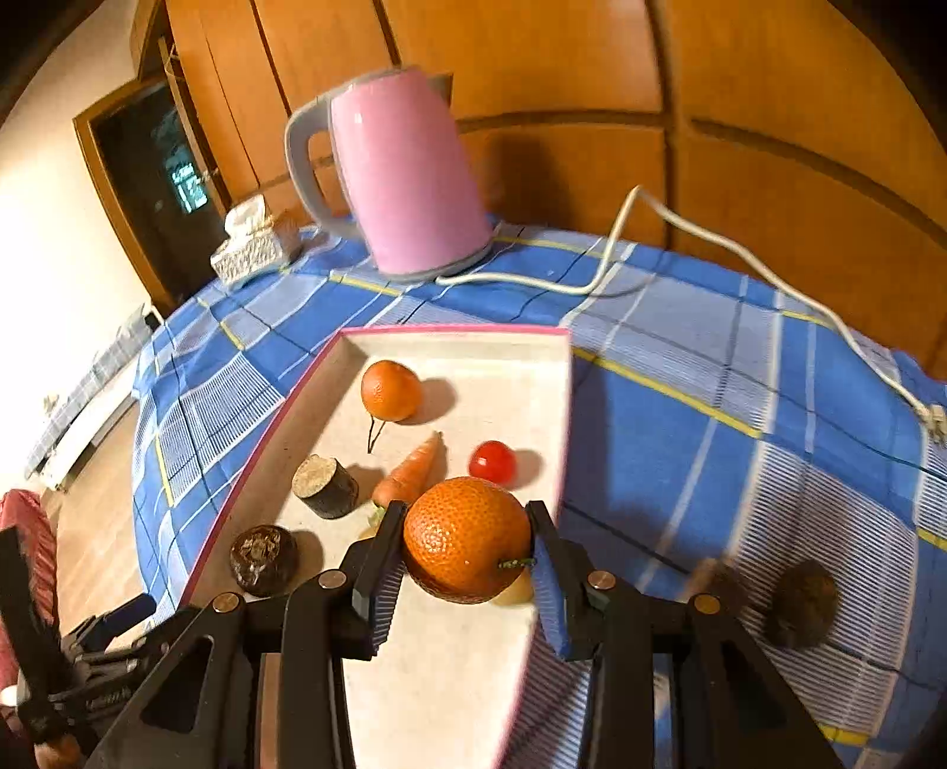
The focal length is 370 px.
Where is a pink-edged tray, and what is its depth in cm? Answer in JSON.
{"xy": [533, 367], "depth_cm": 25.2}
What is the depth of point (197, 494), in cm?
24.4
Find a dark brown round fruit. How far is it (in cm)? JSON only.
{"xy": [264, 559], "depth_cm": 16.5}
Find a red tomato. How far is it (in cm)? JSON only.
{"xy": [493, 463], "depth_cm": 18.5}
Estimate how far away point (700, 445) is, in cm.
19.1
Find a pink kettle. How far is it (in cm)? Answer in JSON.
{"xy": [409, 178], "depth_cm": 30.2}
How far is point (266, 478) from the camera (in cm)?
22.0
